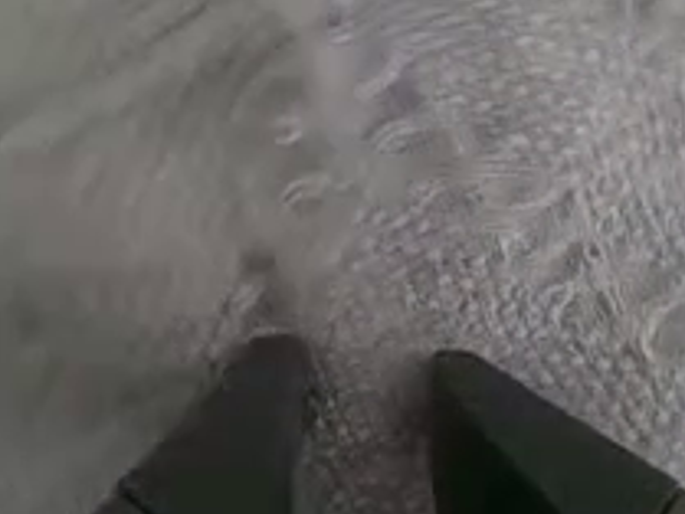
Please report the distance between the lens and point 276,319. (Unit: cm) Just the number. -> 11.0
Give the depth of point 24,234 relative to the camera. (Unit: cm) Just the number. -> 10.5
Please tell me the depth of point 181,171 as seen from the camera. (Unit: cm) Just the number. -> 10.9
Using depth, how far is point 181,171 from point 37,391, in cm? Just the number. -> 2.7
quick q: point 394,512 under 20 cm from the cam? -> Yes
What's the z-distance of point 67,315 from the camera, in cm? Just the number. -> 10.7
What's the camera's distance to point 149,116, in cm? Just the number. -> 10.8
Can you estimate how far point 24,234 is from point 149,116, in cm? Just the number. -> 1.7
